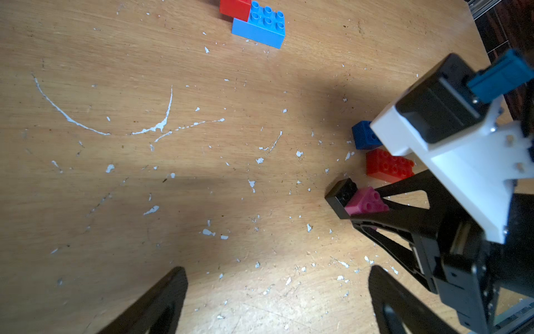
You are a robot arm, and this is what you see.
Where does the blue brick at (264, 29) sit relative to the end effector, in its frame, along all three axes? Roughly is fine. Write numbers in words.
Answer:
One centimetre left, thirteen centimetres up and twenty-one centimetres forward.
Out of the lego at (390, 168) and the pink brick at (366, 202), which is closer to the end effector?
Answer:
The pink brick.
